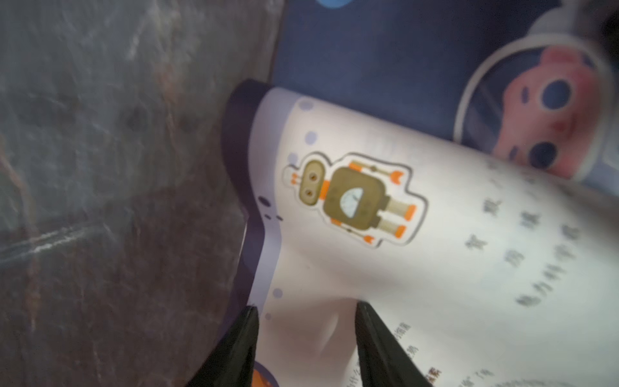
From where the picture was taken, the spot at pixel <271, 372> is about 4 in away.
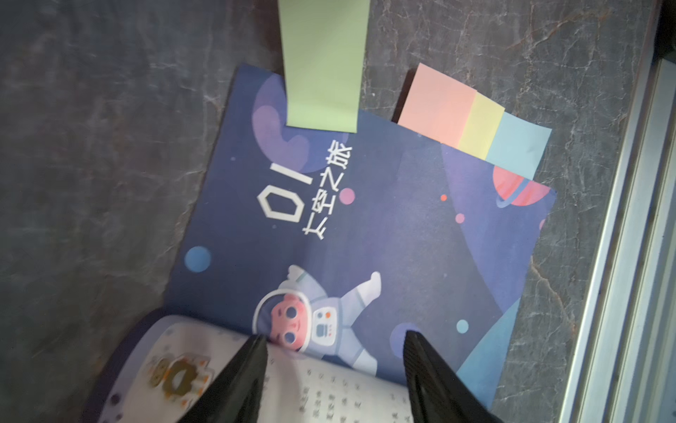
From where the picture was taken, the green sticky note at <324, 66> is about 6 in away.
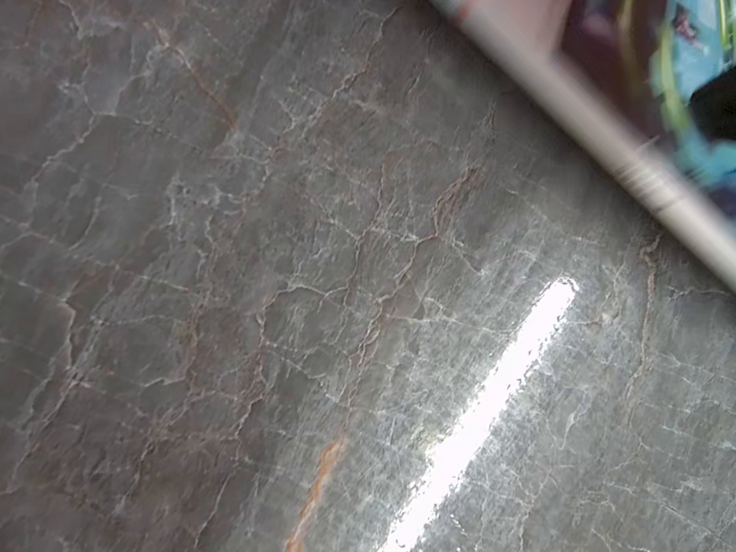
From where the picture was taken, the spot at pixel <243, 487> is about 7 in away.
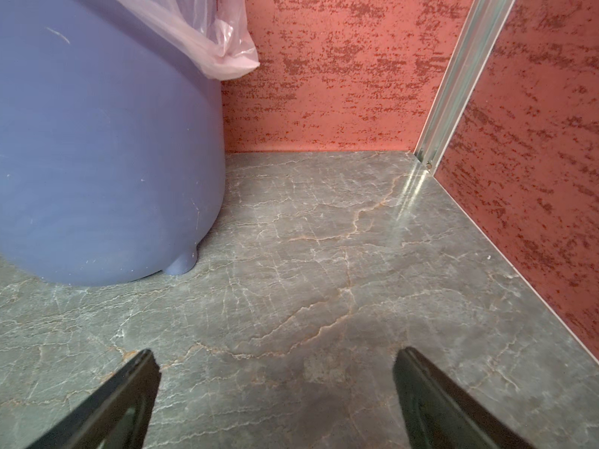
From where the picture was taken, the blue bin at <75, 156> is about 5 in away.
